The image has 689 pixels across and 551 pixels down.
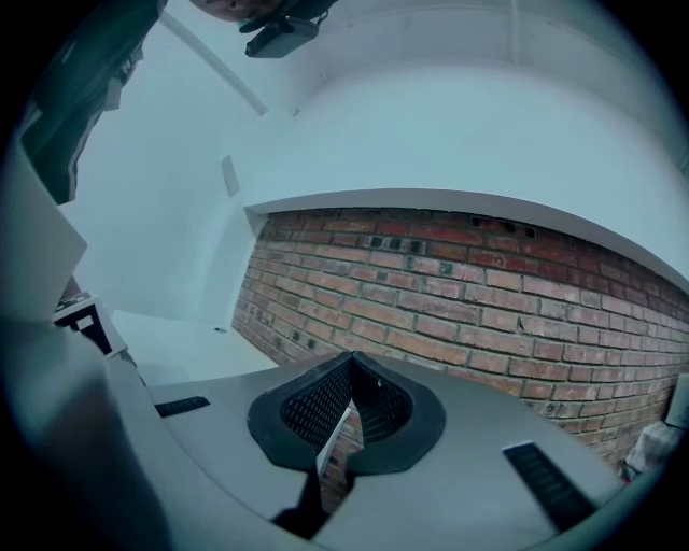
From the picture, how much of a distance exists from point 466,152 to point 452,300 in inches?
17.29

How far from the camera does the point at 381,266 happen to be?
0.517 meters

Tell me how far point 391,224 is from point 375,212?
8.5cm

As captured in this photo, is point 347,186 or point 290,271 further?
point 290,271

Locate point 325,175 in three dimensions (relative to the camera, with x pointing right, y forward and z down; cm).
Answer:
(-8.1, 54.4, -36.6)

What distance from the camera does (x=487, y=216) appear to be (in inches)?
15.95

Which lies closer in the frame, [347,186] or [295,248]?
[347,186]

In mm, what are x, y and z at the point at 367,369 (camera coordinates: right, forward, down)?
(11, 85, 54)

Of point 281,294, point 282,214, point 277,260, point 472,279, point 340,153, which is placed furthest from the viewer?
point 282,214

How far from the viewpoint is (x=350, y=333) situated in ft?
1.646

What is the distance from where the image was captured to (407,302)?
45.4 centimetres

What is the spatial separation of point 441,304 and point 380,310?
178 mm

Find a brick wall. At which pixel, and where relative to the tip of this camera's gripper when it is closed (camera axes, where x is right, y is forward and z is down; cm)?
(483, 291), offset (38.1, 26.3, -0.9)

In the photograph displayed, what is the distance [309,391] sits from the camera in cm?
6.7

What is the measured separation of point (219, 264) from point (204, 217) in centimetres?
28.9

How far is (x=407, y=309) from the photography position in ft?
1.476

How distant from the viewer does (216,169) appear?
699 millimetres

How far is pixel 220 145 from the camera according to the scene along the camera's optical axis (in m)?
0.666
